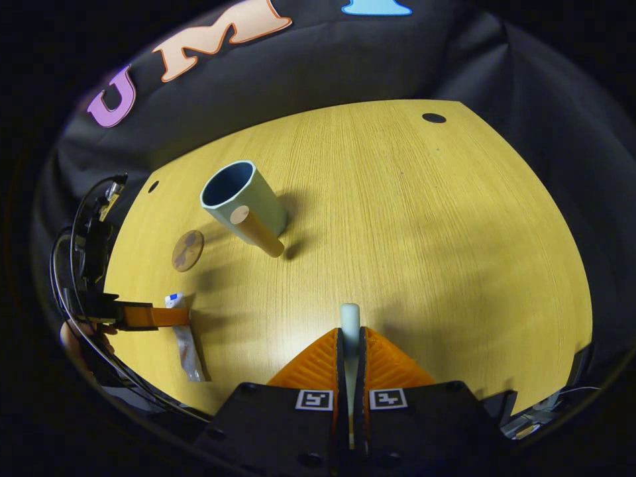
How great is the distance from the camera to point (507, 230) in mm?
199

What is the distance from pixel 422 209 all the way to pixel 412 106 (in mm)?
380

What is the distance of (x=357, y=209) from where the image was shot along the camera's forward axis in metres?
0.278

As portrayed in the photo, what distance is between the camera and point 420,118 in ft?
1.188

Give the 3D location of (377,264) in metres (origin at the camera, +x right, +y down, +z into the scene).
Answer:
(0.068, 0.033, 0.233)

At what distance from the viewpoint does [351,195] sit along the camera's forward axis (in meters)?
0.292

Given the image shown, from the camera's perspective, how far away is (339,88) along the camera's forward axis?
0.426 metres

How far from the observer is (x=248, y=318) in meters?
0.243

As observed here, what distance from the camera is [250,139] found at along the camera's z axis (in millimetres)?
471

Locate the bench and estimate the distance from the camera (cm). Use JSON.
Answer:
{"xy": [430, 225], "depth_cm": 23.7}

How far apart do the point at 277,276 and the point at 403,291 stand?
0.153 m

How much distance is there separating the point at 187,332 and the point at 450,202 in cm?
42.6

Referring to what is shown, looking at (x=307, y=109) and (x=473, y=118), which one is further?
(x=307, y=109)

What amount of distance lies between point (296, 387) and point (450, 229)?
25.0cm

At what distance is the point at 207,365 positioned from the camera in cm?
22.1

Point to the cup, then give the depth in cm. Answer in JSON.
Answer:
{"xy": [244, 202], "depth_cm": 21.6}

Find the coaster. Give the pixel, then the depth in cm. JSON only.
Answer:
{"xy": [187, 251], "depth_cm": 33.0}

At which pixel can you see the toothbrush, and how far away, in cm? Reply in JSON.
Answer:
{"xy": [348, 317], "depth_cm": 13.1}

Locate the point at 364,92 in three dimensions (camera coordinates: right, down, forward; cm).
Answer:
(10.3, -44.8, 43.3)

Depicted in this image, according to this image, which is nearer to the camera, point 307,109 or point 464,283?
point 464,283

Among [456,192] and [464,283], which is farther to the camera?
[456,192]
